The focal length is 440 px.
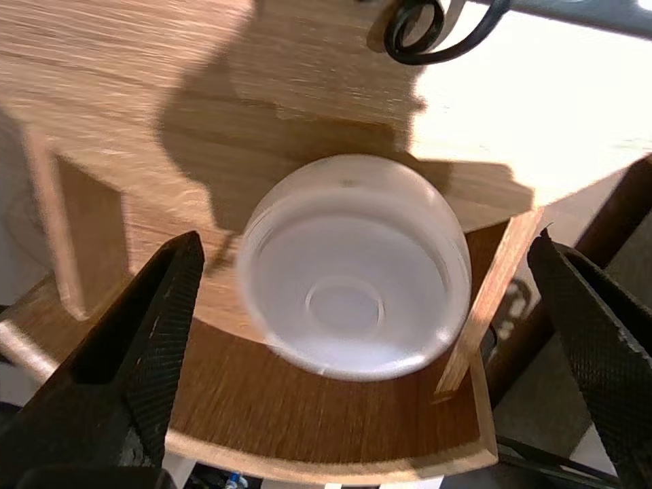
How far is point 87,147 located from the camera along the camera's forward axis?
0.189 meters

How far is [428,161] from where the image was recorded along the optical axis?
0.596 feet

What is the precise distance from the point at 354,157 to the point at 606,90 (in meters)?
0.095

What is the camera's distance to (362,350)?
170 millimetres

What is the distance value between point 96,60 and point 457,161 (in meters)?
0.147

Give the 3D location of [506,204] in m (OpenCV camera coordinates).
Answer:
(0.078, -0.017, 0.190)

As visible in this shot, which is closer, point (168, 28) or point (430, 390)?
point (168, 28)

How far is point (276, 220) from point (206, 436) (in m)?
0.211

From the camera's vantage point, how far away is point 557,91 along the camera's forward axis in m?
0.163

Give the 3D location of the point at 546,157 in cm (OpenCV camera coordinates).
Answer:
(8.8, -3.5, 17.7)

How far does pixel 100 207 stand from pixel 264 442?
195 millimetres

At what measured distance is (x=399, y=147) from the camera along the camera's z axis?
0.586ft

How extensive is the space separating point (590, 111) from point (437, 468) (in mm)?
212

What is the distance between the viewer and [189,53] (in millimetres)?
161

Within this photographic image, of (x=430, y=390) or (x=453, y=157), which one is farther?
(x=430, y=390)

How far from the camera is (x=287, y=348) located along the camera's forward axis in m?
0.174

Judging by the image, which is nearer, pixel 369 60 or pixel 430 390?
pixel 369 60

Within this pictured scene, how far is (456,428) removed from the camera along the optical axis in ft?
0.887

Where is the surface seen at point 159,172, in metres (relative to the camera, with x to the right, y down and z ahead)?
(-0.074, -0.032, 0.193)

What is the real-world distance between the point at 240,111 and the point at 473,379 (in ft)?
0.708

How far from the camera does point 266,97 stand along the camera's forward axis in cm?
16.8
